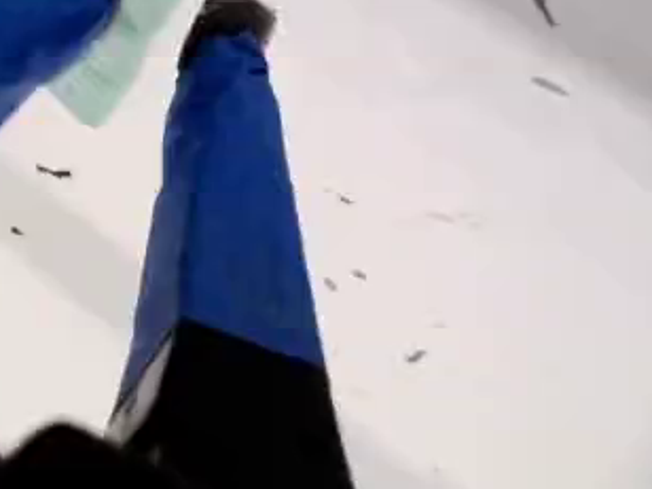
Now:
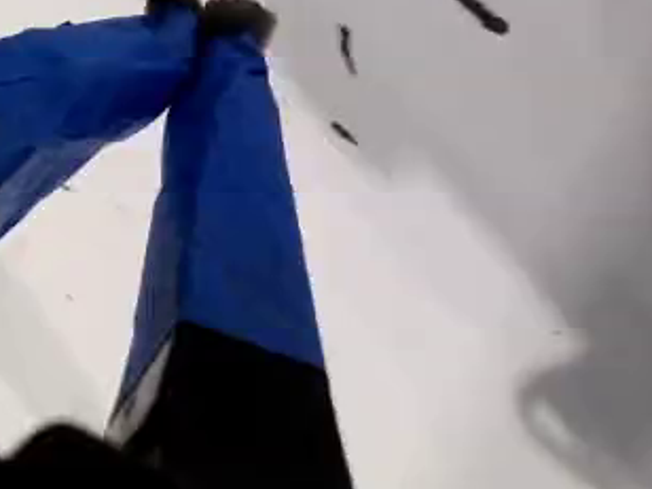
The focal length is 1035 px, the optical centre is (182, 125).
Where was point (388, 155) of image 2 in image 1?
[605, 100]
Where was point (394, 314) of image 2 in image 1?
[629, 251]
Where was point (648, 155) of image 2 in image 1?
out of view
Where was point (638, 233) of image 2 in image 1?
out of view
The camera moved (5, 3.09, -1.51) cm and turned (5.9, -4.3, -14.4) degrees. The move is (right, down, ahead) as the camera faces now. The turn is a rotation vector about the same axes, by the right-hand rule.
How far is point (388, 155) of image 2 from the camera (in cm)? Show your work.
Same point in image 1: (605, 100)
Lens distortion: small
Without the rotation = (605, 100) rotated by (-5.9, 4.3, 14.4) degrees = (681, 327)
Shift in x = 681 - 388 = 293 px
Pixels from centre = 681 - 182 = 499 px
Depth = (focal length · move right - pixels from centre · move ahead) / shift = (1035 · 5 - 499 · (-1.51)) / 293 = (5175 - (-753.49)) / 293 = 5928.49 / 293 = 20.2 cm
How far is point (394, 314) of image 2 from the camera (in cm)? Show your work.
Same point in image 1: (629, 251)
Lens distortion: small
Without the rotation = (629, 251) rotated by (-5.9, 4.3, 14.4) degrees = (673, 491)
Shift in x = 673 - 394 = 279 px
Pixels from centre = 673 - 182 = 491 px
Depth = (focal length · move right - pixels from centre · move ahead) / shift = (1035 · 5 - 491 · (-1.51)) / 279 = (5175 - (-741.41)) / 279 = 5916.41 / 279 = 21.2 cm
